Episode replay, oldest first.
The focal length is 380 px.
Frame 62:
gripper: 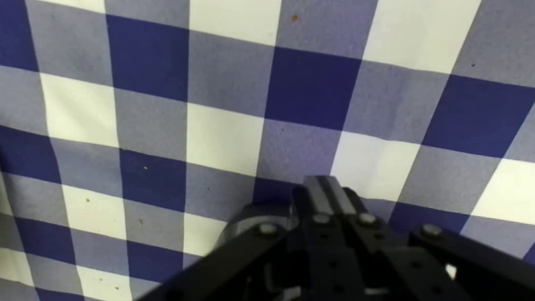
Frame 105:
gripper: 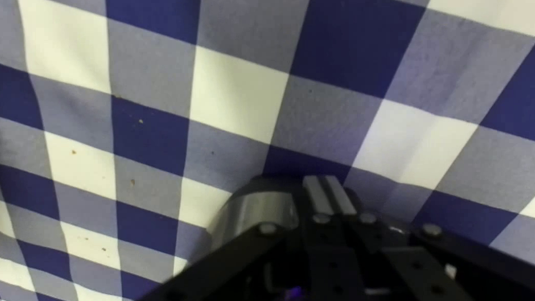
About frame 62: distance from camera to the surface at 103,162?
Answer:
About 0.241 meters
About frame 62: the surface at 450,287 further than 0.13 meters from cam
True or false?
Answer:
False
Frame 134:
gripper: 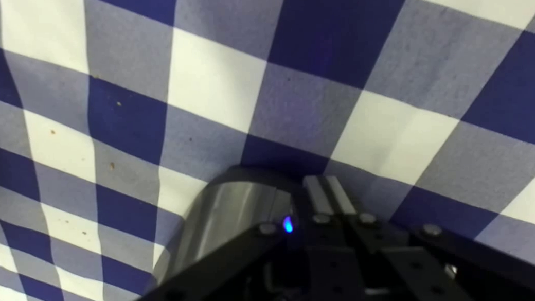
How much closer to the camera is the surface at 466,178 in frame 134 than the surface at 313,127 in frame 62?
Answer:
0.029 meters
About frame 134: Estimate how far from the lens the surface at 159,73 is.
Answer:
About 0.184 meters
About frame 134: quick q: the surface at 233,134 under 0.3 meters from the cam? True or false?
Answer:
True
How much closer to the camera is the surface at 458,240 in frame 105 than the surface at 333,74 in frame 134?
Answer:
0.045 meters
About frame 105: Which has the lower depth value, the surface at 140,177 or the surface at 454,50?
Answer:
The surface at 454,50
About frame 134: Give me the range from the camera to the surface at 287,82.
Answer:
About 0.173 meters
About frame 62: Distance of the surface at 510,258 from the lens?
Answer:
About 0.113 meters
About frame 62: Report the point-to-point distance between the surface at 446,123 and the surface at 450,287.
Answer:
About 0.131 meters
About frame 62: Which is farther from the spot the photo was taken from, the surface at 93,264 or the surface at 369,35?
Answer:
The surface at 93,264
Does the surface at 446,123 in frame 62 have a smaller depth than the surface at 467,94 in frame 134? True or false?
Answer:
False
